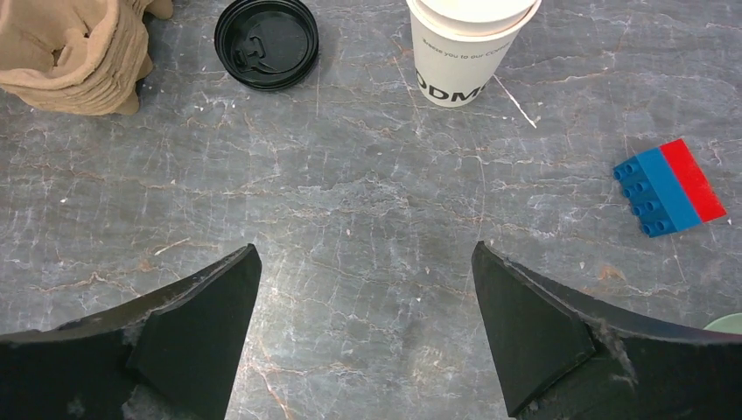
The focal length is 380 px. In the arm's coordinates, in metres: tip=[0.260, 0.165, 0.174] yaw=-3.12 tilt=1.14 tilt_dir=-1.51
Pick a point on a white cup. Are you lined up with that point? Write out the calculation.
White cup: at (465, 30)
Spot straight below the gripper: (383, 282)
Gap right in the picture ≈ 0.056 m
Gap up in the picture ≈ 0.143 m
Picture right, in the arm's axes = (cos(yaw), sin(yaw)) = (cos(-3.12), sin(-3.12)) = (-1.000, -0.022)
Picture up, in the arm's axes = (-sin(yaw), cos(yaw)) = (0.022, -1.000)
Move = gap right × picture right + gap up × picture up = 0.056 × (-1.000, -0.022) + 0.143 × (0.022, -1.000) = (-0.053, -0.144) m
New position = tip + move = (0.260, 0.165) + (-0.053, -0.144) = (0.207, 0.021) m
Length of the move = √((-0.053)² + (-0.144)²) = 0.153 m
Lined up (within 0.02 m)? 0.153 ≥ 0.02, so no
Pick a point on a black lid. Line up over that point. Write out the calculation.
Black lid: at (266, 35)
Spot straight below the gripper: (383, 282)
Gap right in the picture ≈ -0.106 m
Gap up in the picture ≈ 0.225 m
Picture right, in the arm's axes = (cos(yaw), sin(yaw)) = (cos(-3.12), sin(-3.12)) = (-1.000, -0.022)
Picture up, in the arm's axes = (-sin(yaw), cos(yaw)) = (0.022, -1.000)
Move = gap right × picture right + gap up × picture up = -0.106 × (-1.000, -0.022) + 0.225 × (0.022, -1.000) = (0.111, -0.223) m
New position = tip + move = (0.260, 0.165) + (0.111, -0.223) = (0.371, -0.058) m
Length of the move = √(0.111² + (-0.223)²) = 0.249 m
Lined up before moving (within 0.02 m)? 0.249 ≥ 0.02, so no
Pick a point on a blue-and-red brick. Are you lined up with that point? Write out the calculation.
Blue-and-red brick: at (668, 192)
Spot straight below the gripper: (383, 282)
Gap right in the picture ≈ 0.214 m
Gap up in the picture ≈ 0.063 m
Picture right, in the arm's axes = (cos(yaw), sin(yaw)) = (cos(-3.12), sin(-3.12)) = (-1.000, -0.022)
Picture up, in the arm's axes = (-sin(yaw), cos(yaw)) = (0.022, -1.000)
Move = gap right × picture right + gap up × picture up = 0.214 × (-1.000, -0.022) + 0.063 × (0.022, -1.000) = (-0.213, -0.068) m
New position = tip + move = (0.260, 0.165) + (-0.213, -0.068) = (0.047, 0.097) m
Length of the move = √((-0.213)² + (-0.068)²) = 0.224 m
Lined up (within 0.02 m)? 0.224 ≥ 0.02, so no
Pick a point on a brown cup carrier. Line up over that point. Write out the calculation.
Brown cup carrier: at (86, 83)
Spot straight below the gripper: (383, 282)
Gap right in the picture ≈ -0.223 m
Gap up in the picture ≈ 0.145 m
Picture right, in the arm's axes = (cos(yaw), sin(yaw)) = (cos(-3.12), sin(-3.12)) = (-1.000, -0.022)
Picture up, in the arm's axes = (-sin(yaw), cos(yaw)) = (0.022, -1.000)
Move = gap right × picture right + gap up × picture up = -0.223 × (-1.000, -0.022) + 0.145 × (0.022, -1.000) = (0.226, -0.140) m
New position = tip + move = (0.260, 0.165) + (0.226, -0.140) = (0.486, 0.025) m
Length of the move = √(0.226² + (-0.140)²) = 0.266 m
Lined up before moving (within 0.02 m)? 0.266 ≥ 0.02, so no
